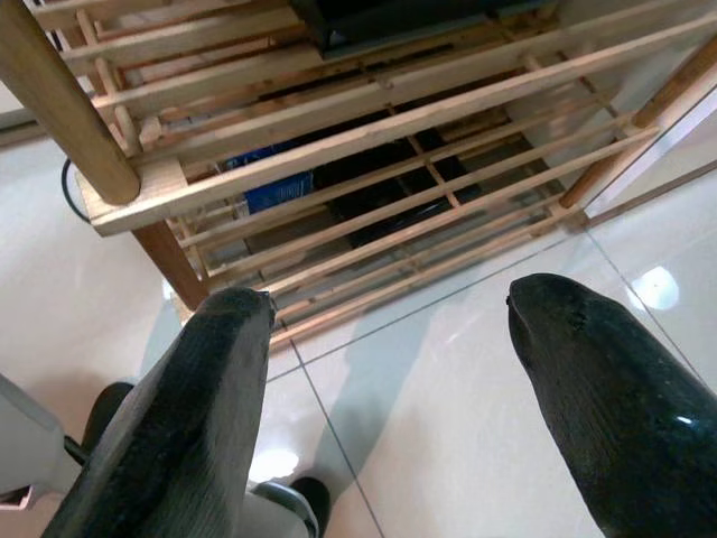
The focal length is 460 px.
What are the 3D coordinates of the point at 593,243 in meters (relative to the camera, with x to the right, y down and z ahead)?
(0.428, -0.035, 0.810)

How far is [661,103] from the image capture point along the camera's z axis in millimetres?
531

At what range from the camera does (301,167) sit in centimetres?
27.0

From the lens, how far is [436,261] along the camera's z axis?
750 millimetres

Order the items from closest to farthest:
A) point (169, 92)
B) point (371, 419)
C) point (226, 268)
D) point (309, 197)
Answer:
point (169, 92) → point (226, 268) → point (309, 197) → point (371, 419)

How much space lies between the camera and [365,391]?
0.68 m

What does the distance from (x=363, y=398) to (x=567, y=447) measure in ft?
2.02

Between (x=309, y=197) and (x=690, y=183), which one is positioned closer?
(x=309, y=197)

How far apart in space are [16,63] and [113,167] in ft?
0.21

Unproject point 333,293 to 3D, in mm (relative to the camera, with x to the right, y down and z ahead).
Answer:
(-35, 43, 639)

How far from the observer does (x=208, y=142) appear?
262 millimetres

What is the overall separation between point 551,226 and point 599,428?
0.81 meters

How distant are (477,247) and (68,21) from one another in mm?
623

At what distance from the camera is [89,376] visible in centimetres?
64.7

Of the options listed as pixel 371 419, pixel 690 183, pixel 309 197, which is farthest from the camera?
pixel 690 183

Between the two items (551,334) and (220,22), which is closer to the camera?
(551,334)

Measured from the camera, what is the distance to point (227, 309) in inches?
3.07

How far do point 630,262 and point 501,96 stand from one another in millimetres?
642

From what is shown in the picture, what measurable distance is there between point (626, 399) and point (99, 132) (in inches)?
8.86

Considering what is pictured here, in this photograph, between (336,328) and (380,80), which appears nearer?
(380,80)

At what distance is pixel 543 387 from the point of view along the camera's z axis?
88 millimetres

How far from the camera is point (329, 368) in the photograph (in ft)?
2.25

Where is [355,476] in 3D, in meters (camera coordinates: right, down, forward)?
(-0.003, 0.301, 0.629)
